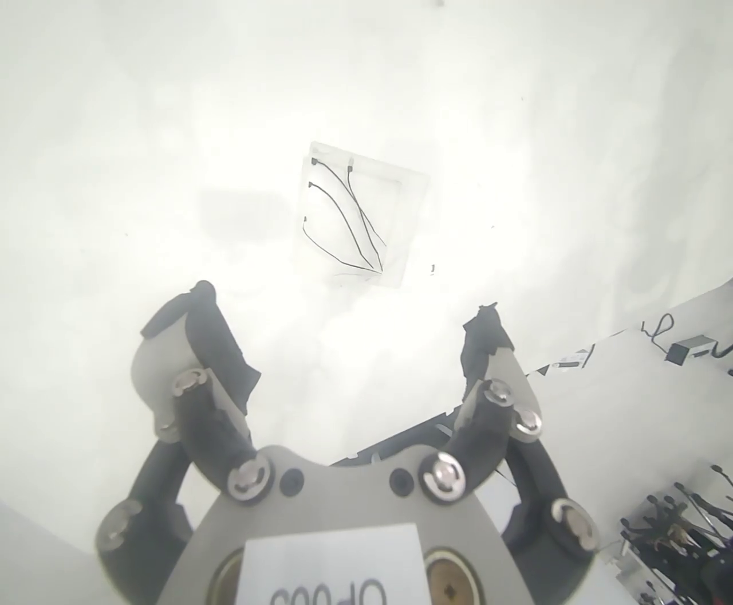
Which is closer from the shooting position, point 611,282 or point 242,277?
point 242,277

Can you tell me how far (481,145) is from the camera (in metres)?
0.242

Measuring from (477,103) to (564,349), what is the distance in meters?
0.345

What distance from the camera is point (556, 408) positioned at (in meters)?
1.617

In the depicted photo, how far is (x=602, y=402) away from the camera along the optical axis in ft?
5.607

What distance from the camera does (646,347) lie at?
1.594 meters

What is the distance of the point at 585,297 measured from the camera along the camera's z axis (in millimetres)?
343

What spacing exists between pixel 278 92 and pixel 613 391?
8.056 ft

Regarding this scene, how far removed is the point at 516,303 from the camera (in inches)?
12.53

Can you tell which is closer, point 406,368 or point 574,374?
point 406,368

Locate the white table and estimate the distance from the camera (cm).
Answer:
(114,144), 18.1 cm

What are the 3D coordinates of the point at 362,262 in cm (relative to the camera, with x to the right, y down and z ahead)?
(1.0, -3.8, 25.2)

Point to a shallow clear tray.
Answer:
(414, 191)

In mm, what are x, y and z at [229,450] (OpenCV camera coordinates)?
(-32, 39, 67)

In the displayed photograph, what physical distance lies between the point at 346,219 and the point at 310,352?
0.141 m

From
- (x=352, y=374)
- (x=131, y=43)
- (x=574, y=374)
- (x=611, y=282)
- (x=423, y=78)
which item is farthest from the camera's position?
(x=574, y=374)

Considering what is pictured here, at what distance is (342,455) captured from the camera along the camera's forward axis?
1.111 feet

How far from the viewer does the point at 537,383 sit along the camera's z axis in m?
1.492

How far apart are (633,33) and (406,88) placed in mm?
233
